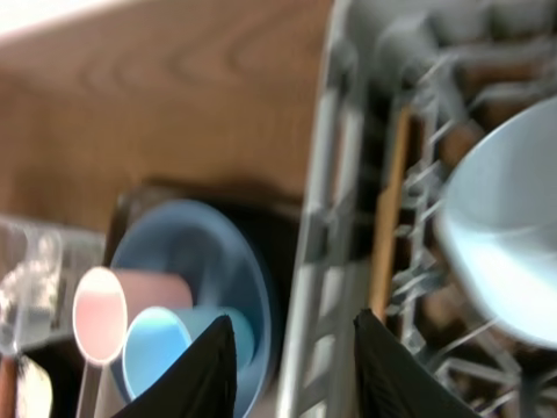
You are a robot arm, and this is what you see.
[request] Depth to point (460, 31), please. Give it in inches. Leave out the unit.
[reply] 9.3
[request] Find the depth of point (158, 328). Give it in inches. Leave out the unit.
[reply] 11.8
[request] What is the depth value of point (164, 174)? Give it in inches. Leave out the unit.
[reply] 16.8
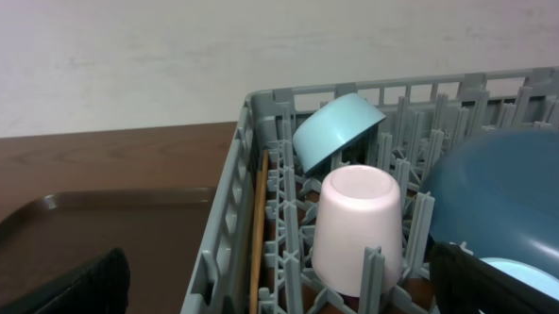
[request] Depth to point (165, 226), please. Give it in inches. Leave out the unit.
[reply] 14.4
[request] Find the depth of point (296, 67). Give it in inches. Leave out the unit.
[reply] 22.6
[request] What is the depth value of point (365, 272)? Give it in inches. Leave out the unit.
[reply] 8.2
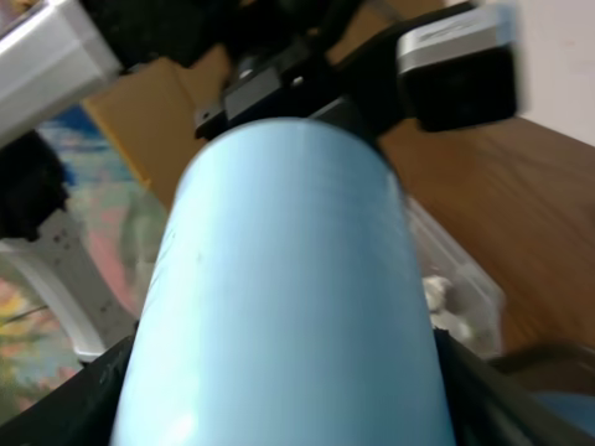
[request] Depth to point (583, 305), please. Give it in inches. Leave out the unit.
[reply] 18.5
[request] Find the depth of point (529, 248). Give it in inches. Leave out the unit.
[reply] 22.1
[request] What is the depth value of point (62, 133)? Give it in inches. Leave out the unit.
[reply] 35.6
